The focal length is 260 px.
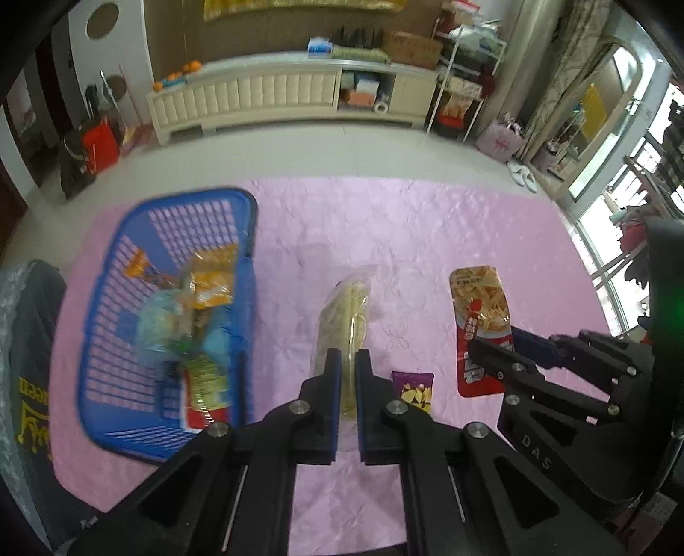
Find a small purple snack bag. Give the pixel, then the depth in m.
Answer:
(412, 391), 0.280 m

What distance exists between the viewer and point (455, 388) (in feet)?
0.96

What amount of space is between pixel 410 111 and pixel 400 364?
1.60 m

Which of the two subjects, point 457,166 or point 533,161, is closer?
point 457,166

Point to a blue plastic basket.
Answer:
(244, 222)

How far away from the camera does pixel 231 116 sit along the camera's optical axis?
1159 mm

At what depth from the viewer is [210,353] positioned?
0.804ft

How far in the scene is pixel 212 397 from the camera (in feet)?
0.81

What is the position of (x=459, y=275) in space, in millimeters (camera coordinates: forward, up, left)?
(177, 8, -82)

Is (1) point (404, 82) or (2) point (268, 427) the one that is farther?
(1) point (404, 82)

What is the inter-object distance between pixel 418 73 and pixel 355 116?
1.574 ft

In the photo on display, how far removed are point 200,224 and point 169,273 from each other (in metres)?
0.08

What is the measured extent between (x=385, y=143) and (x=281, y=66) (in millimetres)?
725

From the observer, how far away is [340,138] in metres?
1.26

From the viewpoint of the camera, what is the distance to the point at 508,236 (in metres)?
0.44

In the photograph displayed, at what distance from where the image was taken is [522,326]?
0.35 meters

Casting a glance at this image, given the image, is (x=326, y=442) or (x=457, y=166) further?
(x=457, y=166)

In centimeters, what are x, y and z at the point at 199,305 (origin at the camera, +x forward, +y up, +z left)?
(24.6, -1.9, 15.6)

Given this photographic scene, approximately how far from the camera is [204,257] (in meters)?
0.28
